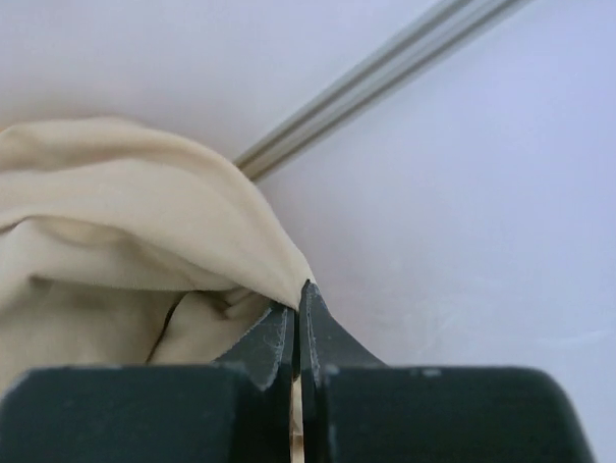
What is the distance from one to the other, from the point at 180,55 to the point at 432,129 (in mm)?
215

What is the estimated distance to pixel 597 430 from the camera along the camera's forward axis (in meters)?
0.233

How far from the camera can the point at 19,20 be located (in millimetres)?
272

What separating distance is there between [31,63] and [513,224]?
38.4 cm

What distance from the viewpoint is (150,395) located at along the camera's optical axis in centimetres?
3.2

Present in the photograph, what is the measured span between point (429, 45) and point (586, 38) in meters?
0.107

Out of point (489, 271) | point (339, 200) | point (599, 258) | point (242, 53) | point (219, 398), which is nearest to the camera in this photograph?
point (219, 398)

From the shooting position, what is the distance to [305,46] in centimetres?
33.4

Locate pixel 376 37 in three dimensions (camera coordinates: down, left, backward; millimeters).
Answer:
(-163, -57, -335)

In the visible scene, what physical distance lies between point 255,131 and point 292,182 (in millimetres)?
70

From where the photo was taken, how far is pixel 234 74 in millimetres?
353

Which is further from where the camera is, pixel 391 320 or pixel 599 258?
pixel 391 320

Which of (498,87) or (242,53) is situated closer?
(498,87)

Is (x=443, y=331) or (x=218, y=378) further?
(x=443, y=331)

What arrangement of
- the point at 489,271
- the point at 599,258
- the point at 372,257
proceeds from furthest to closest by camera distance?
the point at 372,257, the point at 489,271, the point at 599,258

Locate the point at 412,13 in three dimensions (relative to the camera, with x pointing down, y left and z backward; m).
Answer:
(-0.171, -0.082, -0.314)

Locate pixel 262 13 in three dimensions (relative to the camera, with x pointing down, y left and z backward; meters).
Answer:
(-0.162, 0.034, -0.297)

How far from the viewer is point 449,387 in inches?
1.29

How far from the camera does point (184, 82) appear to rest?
1.156 feet

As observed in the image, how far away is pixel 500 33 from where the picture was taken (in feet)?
0.974

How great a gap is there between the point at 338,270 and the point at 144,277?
9.21 inches

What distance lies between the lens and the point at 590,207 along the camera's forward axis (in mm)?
250

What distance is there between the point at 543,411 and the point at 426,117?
1.095ft
